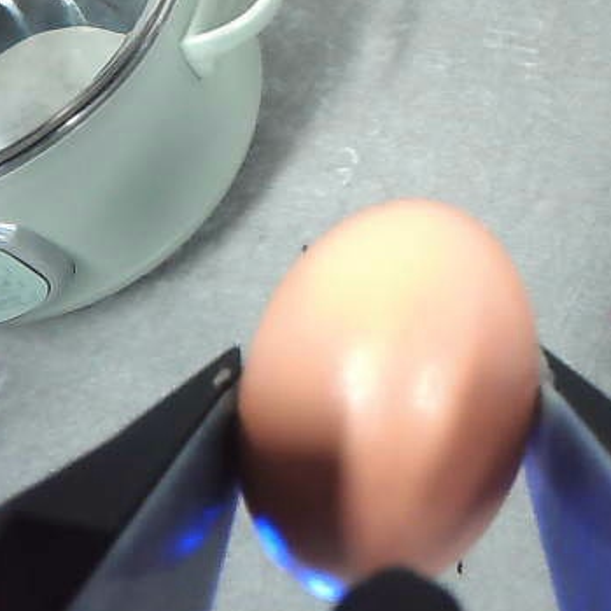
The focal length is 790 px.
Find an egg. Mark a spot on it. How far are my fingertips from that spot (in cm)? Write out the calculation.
Where the fingertips would meet: at (384, 366), depth ≈ 13.4 cm
Egg: at (389, 391), depth ≈ 9.4 cm
Forward = object depth - fingertip depth = 9.4 - 13.4 = -4.0 cm
Right of the fingertips ≈ 0.1 cm
Down from the fingertips ≈ -0.5 cm
Straight-line distance = √(forward² + right² + down²) = √((-4.0)² + 0.1² + (-0.5)²) = 4.0 cm
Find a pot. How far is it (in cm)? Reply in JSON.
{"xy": [39, 63], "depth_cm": 44.1}
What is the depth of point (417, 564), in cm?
9.5
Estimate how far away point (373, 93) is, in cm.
44.4
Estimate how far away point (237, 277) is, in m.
0.40
